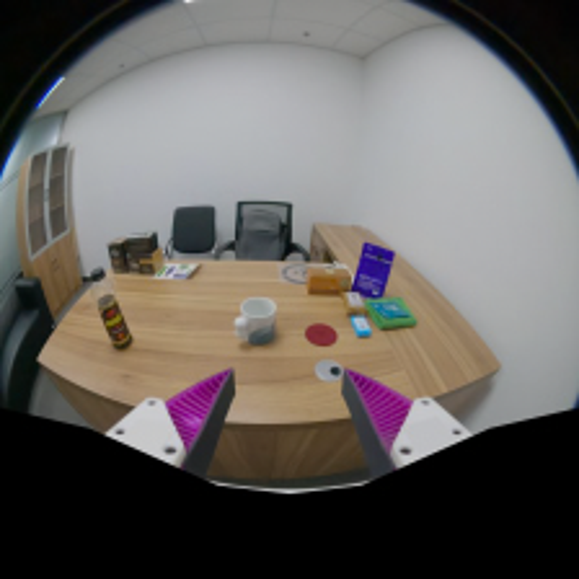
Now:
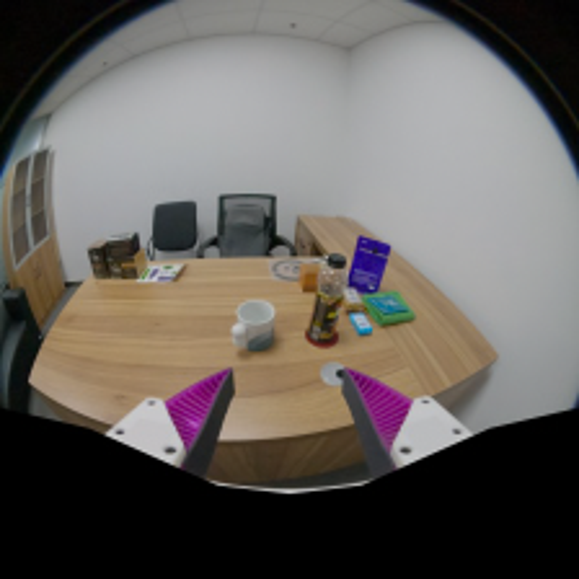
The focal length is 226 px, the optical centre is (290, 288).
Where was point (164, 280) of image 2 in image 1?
[179, 277]
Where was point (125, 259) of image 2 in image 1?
[143, 256]
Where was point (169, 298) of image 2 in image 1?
[182, 293]
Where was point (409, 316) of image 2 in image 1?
[410, 322]
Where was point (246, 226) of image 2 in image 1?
[262, 231]
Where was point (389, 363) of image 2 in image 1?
[384, 364]
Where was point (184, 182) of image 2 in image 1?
[204, 187]
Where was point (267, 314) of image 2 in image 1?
[268, 310]
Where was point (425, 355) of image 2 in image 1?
[422, 360]
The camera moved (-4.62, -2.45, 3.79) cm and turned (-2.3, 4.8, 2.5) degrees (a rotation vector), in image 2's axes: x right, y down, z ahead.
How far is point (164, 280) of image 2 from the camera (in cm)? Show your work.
Match in image 1: (179, 277)
Lens distortion: too large to triangulate
Depth by eye ~ 74.2 cm
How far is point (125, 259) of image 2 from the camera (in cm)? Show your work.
Match in image 1: (143, 256)
Lens distortion: too large to triangulate
Depth by eye ~ 68.3 cm
